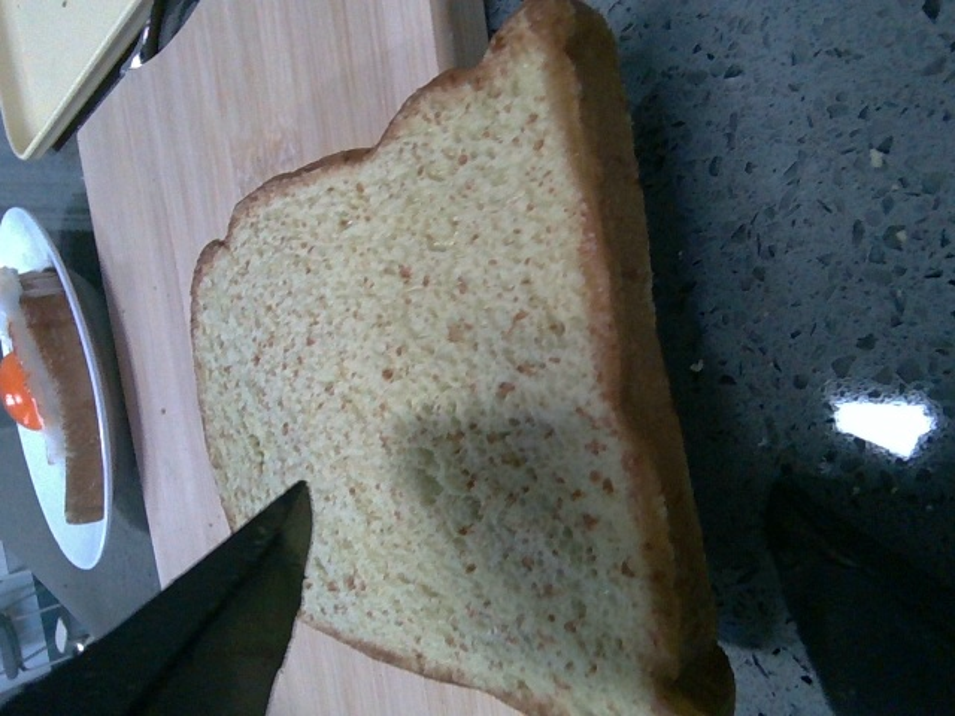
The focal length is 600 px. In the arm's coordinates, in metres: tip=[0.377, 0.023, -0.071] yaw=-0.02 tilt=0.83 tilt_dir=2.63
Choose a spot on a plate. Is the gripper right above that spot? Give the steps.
Plate: at (27, 249)
Going straight down, the gripper lands at: (524, 498)
Gap right in the image ~ -0.332 m
Gap up in the image ~ 0.042 m
Image right, in the arm's axes = (cos(yaw), sin(yaw)) = (cos(-0.02), sin(-0.02)) = (1.000, -0.020)
Image up, in the arm's axes = (-sin(yaw), cos(yaw)) = (0.020, 1.000)
Move = gap right * image right + gap up * image up = -0.332 * (1.000, -0.020) + 0.042 * (0.020, 1.000) = (-0.331, 0.049) m
New position = tip + move = (0.377, 0.023) + (-0.331, 0.049) = (0.046, 0.072) m
Distance to move = sqrt((-0.331)**2 + 0.049**2) = 0.335 m
Lined up (within 0.02 m)? 0.335 >= 0.02, so no
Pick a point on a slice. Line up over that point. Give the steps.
Slice: at (426, 331)
Going straight down, the gripper lands at: (524, 498)
Gap right in the image ~ -0.020 m
Gap up in the image ~ 0.027 m
Image right, in the arm's axes = (cos(yaw), sin(yaw)) = (cos(-0.02), sin(-0.02)) = (1.000, -0.020)
Image up, in the arm's axes = (-sin(yaw), cos(yaw)) = (0.020, 1.000)
Move = gap right * image right + gap up * image up = -0.020 * (1.000, -0.020) + 0.027 * (0.020, 1.000) = (-0.019, 0.027) m
New position = tip + move = (0.377, 0.023) + (-0.019, 0.027) = (0.358, 0.050) m
Distance to move = sqrt((-0.019)**2 + 0.027**2) = 0.033 m
Lined up before the move (within 0.02 m)? 0.033 >= 0.02, so no
